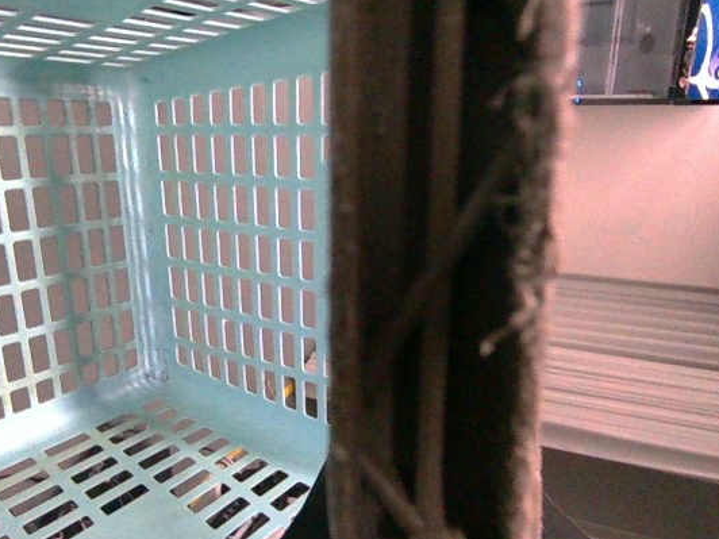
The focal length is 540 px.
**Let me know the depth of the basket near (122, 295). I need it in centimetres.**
About 34.6 cm

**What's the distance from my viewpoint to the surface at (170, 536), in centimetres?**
About 25.8 cm

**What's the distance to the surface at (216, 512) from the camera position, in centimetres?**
About 27.1 cm

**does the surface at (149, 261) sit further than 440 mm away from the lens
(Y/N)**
N

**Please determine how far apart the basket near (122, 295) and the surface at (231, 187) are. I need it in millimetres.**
About 111 mm

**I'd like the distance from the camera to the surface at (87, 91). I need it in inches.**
About 11.9 in

